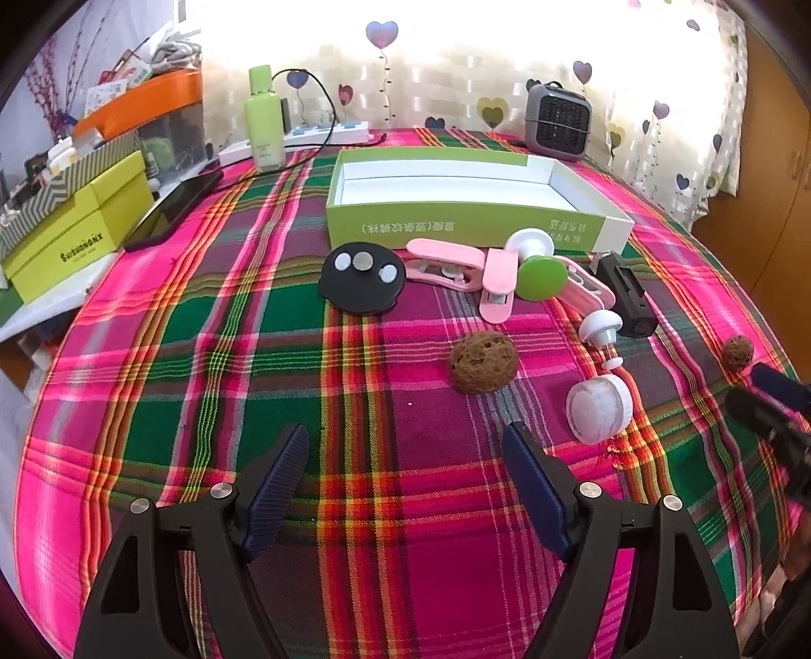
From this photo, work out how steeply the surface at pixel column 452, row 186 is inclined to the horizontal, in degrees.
2

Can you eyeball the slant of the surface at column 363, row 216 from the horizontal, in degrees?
90

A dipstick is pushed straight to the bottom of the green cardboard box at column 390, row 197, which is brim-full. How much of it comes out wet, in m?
0.035

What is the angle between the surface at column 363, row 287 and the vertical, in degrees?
58

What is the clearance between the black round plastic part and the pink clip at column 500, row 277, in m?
0.040

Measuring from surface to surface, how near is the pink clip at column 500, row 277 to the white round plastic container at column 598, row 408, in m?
0.054

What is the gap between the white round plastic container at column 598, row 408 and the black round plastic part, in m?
0.093

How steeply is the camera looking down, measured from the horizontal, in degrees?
48

